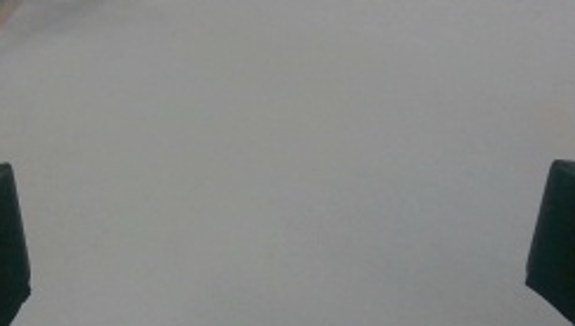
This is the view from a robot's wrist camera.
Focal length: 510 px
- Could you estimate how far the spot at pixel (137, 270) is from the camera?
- About 203 millimetres.
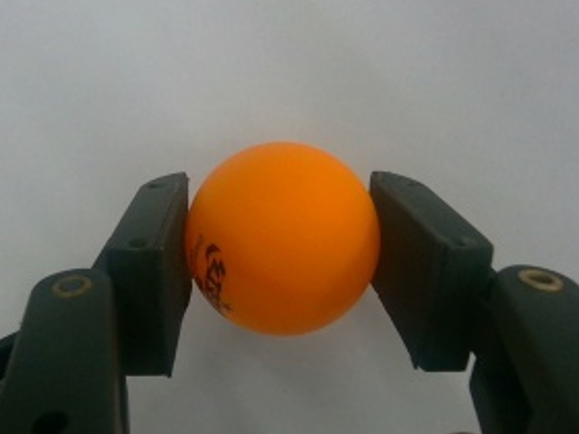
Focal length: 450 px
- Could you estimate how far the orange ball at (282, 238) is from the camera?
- About 79 millimetres.
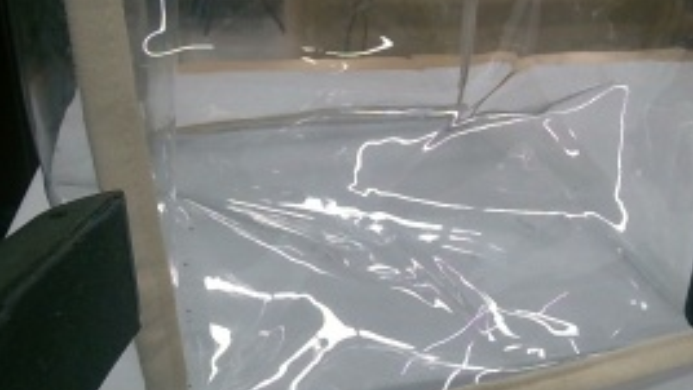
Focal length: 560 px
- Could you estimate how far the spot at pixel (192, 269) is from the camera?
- About 233 millimetres.
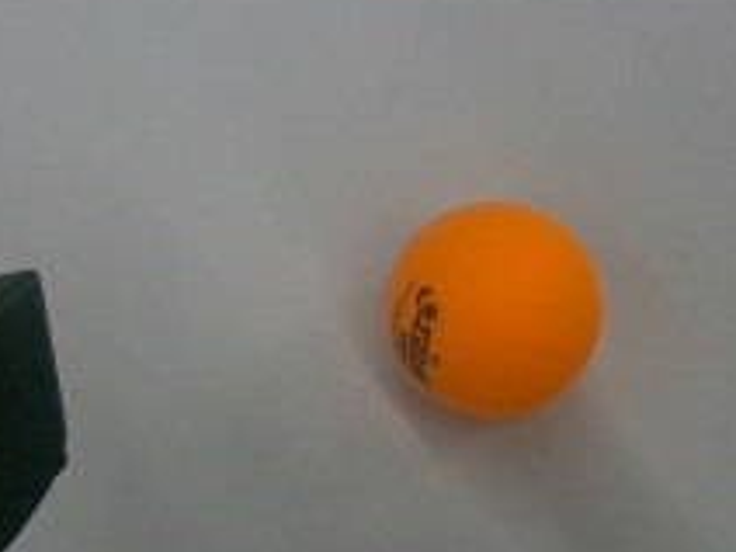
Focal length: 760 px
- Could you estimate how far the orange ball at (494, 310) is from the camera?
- About 126 millimetres.
